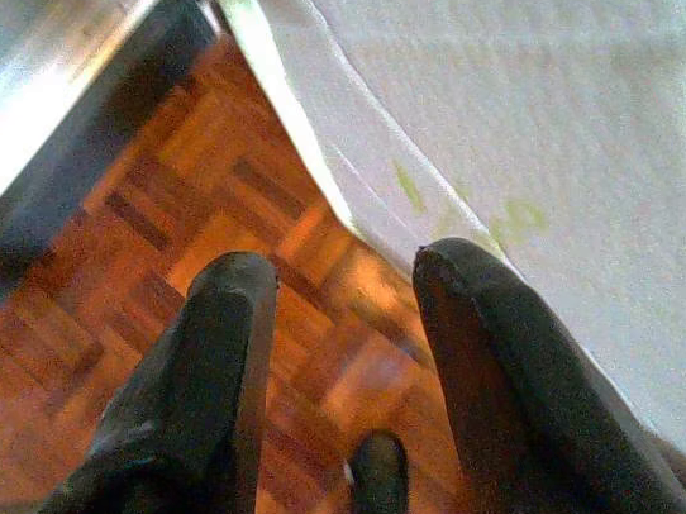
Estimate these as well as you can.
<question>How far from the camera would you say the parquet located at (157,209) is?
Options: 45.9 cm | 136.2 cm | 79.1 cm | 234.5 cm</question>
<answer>79.1 cm</answer>
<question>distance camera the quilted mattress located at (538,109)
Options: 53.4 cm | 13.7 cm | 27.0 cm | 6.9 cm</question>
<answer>13.7 cm</answer>
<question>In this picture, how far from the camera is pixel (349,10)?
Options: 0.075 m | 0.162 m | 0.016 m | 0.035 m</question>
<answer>0.162 m</answer>
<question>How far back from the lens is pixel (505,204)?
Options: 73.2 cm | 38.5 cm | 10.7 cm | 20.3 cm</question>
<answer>20.3 cm</answer>
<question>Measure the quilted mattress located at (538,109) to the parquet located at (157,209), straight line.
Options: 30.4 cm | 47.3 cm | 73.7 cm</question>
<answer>73.7 cm</answer>
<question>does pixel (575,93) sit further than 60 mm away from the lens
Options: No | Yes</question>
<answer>Yes</answer>
